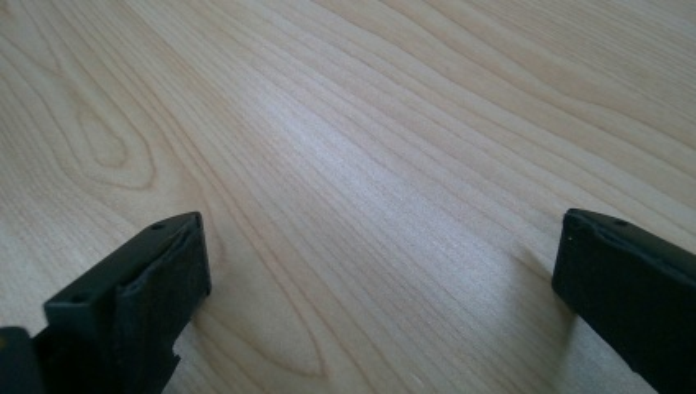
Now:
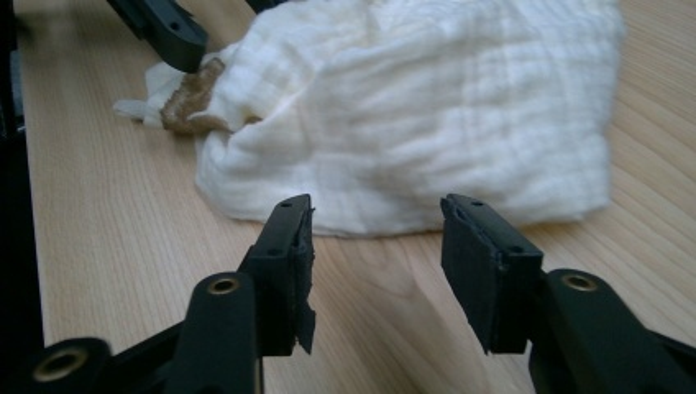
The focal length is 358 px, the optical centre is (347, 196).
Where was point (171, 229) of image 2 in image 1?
out of view
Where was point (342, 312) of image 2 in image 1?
[70, 219]
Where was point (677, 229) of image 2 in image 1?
[418, 78]
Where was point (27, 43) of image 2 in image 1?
out of view
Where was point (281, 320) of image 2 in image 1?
on the gripper
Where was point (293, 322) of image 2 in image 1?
on the gripper
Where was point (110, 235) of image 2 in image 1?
out of view
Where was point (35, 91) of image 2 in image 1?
out of view
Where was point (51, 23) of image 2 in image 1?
out of view
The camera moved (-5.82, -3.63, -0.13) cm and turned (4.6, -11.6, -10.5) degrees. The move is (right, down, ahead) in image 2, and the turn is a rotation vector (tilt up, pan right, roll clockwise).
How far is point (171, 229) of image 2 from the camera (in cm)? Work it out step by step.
Same point in image 1: out of view, so can't triangulate
Estimated depth: about 14.5 cm
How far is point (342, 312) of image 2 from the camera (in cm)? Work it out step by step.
Same point in image 1: (70, 219)
Lens distortion: small
Corrected for the turn = (70, 219) rotated by (-4.6, 11.6, 10.5) degrees = (168, 205)
Parallax in x = 168 - 342 = -174 px
Pixels from centre = 168 - 347 = -179 px
Depth = (focal length * move right - pixels from centre * move ahead) / parallax = (358 * (-5.82) - (-179) * (-0.13)) / (-174) = (-2083.56 - 23.27) / (-174) = -2106.83 / (-174) = 12.1 cm
